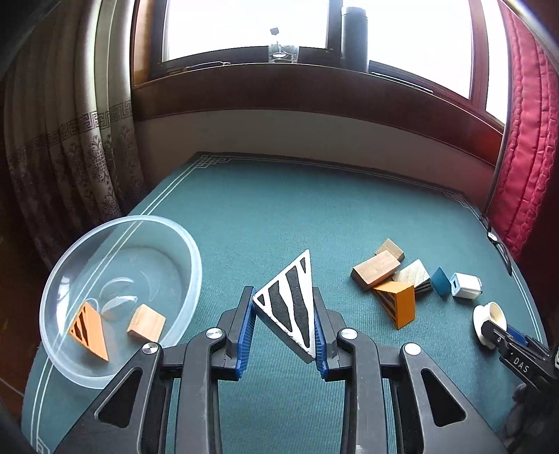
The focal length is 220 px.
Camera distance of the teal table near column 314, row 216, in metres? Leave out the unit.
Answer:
0.323
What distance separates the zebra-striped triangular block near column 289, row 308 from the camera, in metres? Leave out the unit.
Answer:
0.091
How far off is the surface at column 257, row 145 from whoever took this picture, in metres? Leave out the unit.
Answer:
0.492
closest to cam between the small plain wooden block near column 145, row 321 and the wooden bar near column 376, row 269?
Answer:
small plain wooden block
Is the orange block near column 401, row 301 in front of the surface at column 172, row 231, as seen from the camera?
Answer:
Yep.
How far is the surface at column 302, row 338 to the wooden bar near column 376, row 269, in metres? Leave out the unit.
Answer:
0.177
